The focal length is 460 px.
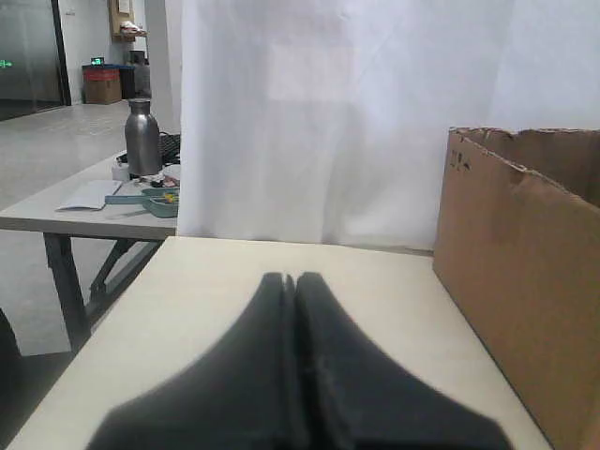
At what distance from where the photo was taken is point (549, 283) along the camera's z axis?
0.343 meters

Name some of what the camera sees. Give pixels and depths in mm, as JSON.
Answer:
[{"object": "metal bottle", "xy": [142, 137], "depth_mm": 960}]

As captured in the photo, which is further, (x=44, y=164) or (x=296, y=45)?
(x=44, y=164)

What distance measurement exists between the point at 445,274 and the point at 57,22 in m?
5.423

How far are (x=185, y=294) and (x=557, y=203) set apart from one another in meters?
0.403

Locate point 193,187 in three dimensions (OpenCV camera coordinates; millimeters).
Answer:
(-150, -23, 663)

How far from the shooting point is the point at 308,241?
68.2 cm

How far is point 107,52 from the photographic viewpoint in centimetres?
542.6

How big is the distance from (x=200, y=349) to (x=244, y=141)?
0.287 metres

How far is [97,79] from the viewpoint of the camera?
205.13 inches

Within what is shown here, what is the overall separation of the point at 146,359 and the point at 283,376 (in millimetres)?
419

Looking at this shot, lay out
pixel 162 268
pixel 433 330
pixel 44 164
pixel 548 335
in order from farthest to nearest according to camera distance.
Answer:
pixel 44 164
pixel 162 268
pixel 433 330
pixel 548 335

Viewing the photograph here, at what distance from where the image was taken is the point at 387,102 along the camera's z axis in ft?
1.966

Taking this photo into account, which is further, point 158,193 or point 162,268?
point 158,193

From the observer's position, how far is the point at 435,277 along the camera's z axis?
600 millimetres

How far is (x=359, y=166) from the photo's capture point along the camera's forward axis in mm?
632

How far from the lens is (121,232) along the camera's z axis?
0.759 meters

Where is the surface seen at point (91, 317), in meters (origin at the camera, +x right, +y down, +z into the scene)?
(-0.397, 0.217, 0.893)
